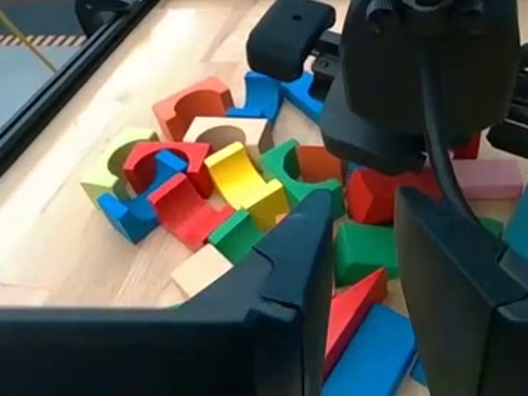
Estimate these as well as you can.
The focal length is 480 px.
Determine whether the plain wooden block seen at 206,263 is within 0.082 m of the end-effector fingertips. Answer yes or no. no
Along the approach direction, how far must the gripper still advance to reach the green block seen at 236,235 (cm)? 16.2
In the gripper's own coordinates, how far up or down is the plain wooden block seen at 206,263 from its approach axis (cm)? down 11.0
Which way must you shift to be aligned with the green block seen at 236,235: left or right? left
